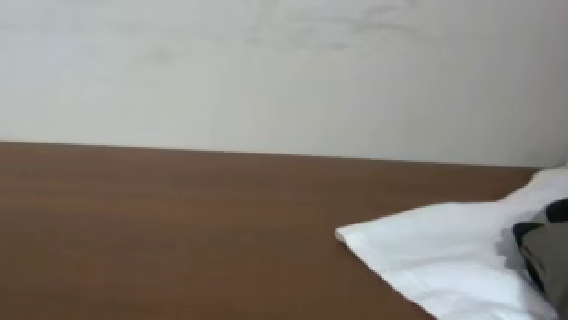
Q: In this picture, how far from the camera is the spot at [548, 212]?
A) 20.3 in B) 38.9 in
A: A)
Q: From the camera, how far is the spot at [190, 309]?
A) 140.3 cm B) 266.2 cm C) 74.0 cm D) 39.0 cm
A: D)
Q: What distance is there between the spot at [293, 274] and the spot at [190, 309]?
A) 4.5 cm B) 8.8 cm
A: B)
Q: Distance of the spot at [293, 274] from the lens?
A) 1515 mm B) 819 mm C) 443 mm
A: C)
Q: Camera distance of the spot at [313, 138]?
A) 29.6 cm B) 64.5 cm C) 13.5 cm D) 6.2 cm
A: B)
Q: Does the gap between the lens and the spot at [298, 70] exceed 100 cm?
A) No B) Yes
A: A)
